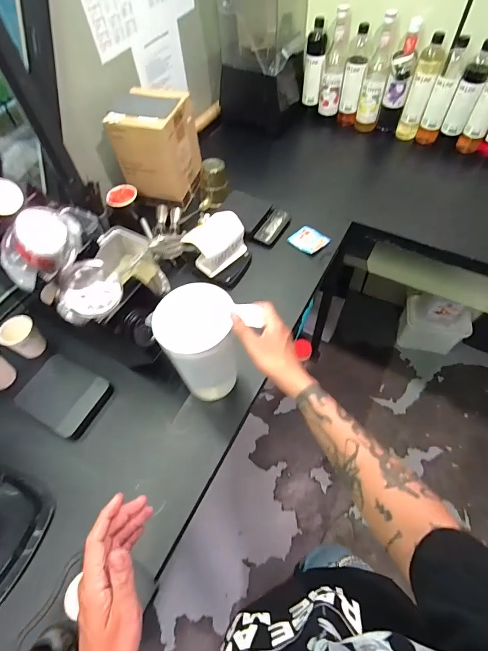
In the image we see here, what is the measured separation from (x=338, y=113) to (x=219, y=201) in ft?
2.015

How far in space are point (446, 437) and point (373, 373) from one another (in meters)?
0.407

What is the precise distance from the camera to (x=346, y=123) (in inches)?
49.81

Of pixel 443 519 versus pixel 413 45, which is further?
pixel 413 45

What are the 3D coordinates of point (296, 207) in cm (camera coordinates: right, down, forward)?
(16.1, -35.9, 105.3)

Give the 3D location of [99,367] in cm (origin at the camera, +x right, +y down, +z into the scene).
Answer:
(-31.2, 9.1, 74.3)

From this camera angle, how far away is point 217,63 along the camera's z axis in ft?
3.991

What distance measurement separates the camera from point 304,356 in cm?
157.4

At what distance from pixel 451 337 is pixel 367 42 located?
120.1 centimetres

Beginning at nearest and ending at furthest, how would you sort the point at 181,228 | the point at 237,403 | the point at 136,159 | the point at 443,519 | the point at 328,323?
the point at 443,519 → the point at 237,403 → the point at 136,159 → the point at 181,228 → the point at 328,323

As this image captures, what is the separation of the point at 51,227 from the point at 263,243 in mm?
540

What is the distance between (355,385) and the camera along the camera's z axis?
1.634m

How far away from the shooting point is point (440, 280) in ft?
4.007

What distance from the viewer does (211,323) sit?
0.535 m

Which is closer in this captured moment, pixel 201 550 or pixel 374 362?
pixel 201 550

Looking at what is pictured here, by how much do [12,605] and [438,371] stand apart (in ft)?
5.627

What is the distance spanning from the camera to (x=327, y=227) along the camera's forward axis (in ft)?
3.206

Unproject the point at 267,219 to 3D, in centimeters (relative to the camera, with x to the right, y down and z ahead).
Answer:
(6.5, -29.8, 96.7)

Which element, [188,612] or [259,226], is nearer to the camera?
[259,226]

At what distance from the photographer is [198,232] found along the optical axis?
84.7 centimetres

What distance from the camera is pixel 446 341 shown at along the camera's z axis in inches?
62.61

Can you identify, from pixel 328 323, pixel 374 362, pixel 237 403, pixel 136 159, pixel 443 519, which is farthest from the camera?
pixel 374 362

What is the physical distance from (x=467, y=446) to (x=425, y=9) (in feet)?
5.152
